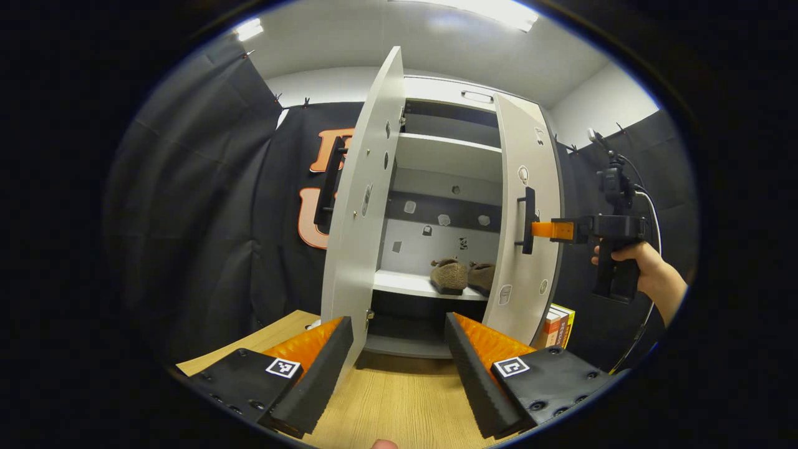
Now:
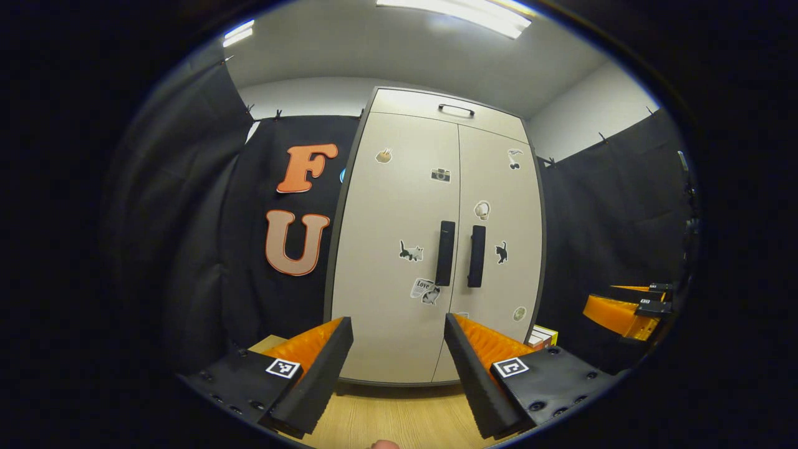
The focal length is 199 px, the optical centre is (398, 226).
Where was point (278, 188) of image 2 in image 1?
[311, 168]
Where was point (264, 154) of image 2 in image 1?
[295, 138]
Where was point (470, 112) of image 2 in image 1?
[491, 98]
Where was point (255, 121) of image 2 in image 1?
[284, 108]
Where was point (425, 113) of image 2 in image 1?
[448, 99]
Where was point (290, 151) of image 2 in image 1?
[321, 134]
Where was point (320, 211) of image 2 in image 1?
hidden
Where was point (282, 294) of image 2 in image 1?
[312, 268]
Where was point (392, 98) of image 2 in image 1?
[419, 85]
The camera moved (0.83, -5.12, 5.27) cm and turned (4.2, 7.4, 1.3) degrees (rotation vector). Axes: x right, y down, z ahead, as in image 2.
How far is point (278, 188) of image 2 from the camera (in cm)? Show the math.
Match in image 1: (311, 168)
Lens distortion: too large to triangulate
Depth by eye ≈ 87.2 cm
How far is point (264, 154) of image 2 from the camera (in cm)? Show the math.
Match in image 1: (295, 138)
Lens distortion: too large to triangulate
Depth by eye ≈ 89.2 cm
